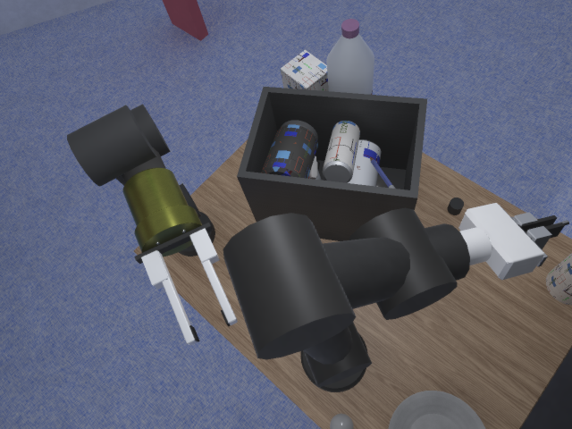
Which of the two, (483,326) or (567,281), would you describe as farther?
(483,326)

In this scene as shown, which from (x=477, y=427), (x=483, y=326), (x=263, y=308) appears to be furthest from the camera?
(x=483, y=326)

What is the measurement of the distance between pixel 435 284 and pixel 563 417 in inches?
21.00

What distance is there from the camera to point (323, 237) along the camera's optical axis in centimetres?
93.2

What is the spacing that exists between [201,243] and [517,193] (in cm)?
172.6

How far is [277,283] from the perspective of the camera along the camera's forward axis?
1.197 feet

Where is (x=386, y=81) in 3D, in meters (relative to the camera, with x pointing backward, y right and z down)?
(-2.246, 0.499, -0.659)

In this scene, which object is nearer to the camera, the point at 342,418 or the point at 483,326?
the point at 342,418

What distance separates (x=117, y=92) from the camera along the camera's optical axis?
96.40 inches

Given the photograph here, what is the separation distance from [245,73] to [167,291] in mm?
2043

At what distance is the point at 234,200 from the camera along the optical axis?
39.69 inches

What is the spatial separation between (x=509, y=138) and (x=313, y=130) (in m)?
1.470

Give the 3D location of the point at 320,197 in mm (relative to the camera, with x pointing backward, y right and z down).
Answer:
(-779, 59, -28)

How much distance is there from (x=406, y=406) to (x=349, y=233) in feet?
1.056

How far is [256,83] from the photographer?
2.351 m

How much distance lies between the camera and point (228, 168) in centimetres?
104.9

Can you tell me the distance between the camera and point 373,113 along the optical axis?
841 millimetres

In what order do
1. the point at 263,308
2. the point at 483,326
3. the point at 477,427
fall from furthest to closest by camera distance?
1. the point at 483,326
2. the point at 477,427
3. the point at 263,308

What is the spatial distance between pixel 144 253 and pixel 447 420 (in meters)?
0.575

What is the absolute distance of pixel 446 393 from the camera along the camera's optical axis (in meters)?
0.763

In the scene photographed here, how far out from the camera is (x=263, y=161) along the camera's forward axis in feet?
2.876

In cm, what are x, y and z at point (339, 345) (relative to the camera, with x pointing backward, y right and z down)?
(-57.3, 6.7, 16.6)

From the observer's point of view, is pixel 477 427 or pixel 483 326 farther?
pixel 483 326
